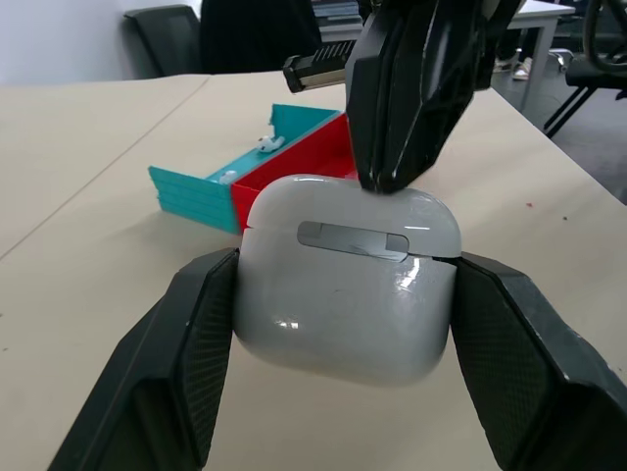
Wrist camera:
Ignore everything else; how wide is the white case at (349, 281)? (Unit: cm)
5.0 cm.
depth from camera for the white case at (349, 281)
(Unit: cm)
8.4 cm.
